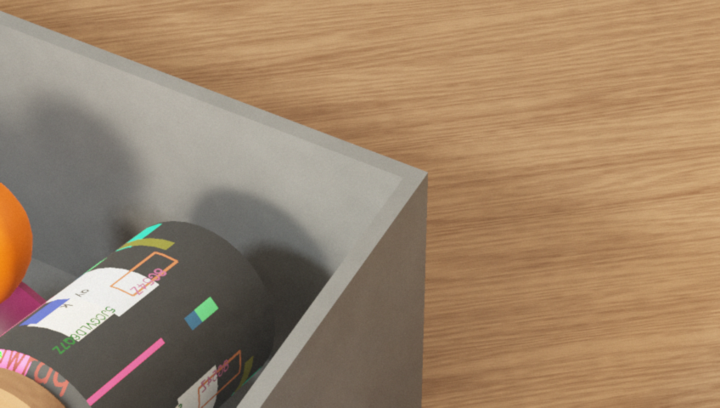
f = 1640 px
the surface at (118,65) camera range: 72.1 centimetres
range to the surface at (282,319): 78.8 centimetres
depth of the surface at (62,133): 77.5 centimetres
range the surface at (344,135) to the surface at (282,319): 17.4 centimetres
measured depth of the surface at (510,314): 84.2 centimetres
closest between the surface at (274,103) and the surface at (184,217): The surface at (184,217)
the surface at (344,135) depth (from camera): 93.2 centimetres
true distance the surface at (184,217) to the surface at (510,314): 18.1 centimetres
